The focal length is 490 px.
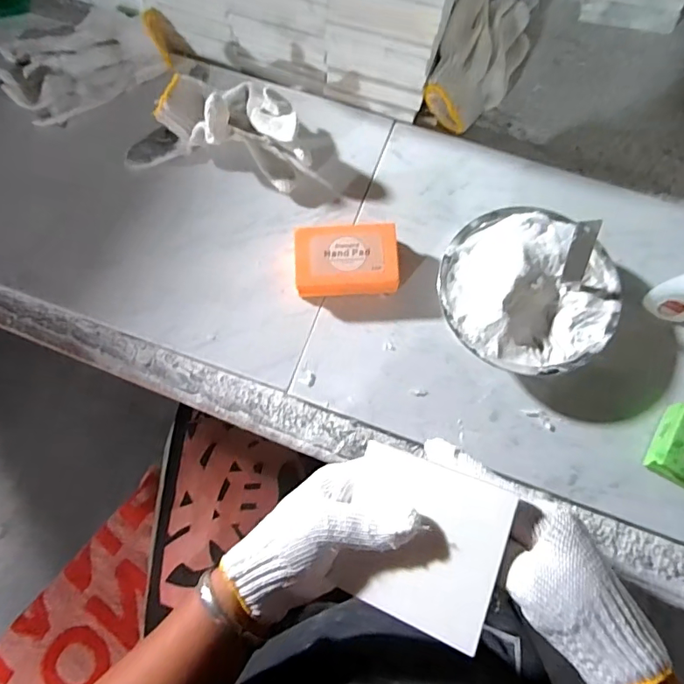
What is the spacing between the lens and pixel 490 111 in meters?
0.52

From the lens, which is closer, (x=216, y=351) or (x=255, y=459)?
(x=216, y=351)

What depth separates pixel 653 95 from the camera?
0.53 meters

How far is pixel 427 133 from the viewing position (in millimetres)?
511

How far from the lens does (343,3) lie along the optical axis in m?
0.43

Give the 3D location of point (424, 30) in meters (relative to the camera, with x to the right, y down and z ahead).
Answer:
(0.071, -0.270, 0.424)

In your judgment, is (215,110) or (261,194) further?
(261,194)

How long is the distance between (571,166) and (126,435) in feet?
4.00

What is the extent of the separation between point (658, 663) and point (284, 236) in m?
0.42

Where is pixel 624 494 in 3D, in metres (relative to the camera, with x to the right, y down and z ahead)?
(0.238, 0.129, 0.414)

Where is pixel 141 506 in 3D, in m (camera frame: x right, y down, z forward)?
(-0.239, 0.196, 0.583)

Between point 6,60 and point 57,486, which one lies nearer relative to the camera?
point 6,60

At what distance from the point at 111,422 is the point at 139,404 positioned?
83 mm

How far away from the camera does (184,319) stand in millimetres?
469

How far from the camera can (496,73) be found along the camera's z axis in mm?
516

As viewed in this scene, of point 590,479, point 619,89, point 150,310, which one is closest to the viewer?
point 590,479

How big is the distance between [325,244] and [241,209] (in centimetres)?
10.6

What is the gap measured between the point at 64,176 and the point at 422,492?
475 millimetres

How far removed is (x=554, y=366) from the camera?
1.329 ft

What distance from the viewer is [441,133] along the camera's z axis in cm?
51.2

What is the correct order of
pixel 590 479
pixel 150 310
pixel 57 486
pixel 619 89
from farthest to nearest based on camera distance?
pixel 57 486, pixel 619 89, pixel 150 310, pixel 590 479

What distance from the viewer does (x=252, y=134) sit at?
1.633ft

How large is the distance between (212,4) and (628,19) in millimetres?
450
